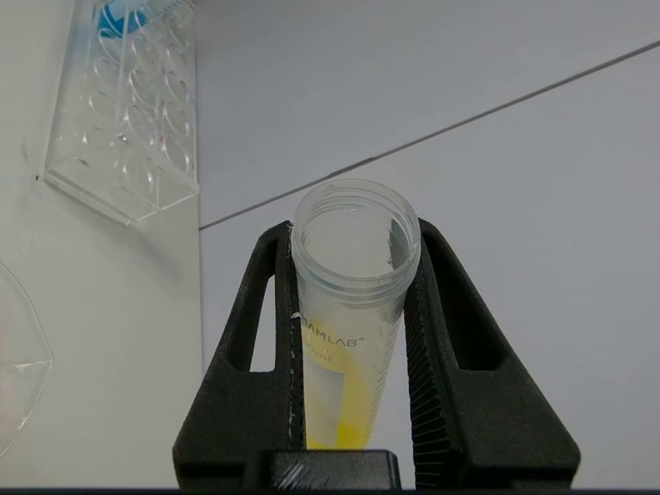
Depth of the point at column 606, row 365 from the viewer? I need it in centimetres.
28.5 cm.
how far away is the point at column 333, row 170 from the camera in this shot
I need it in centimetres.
43.4 cm.
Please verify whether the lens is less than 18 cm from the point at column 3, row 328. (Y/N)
N.
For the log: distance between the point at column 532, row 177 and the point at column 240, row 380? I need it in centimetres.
33.2 cm.
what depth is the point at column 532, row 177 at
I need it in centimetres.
35.3 cm.
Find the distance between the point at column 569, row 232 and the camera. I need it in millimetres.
326 mm.
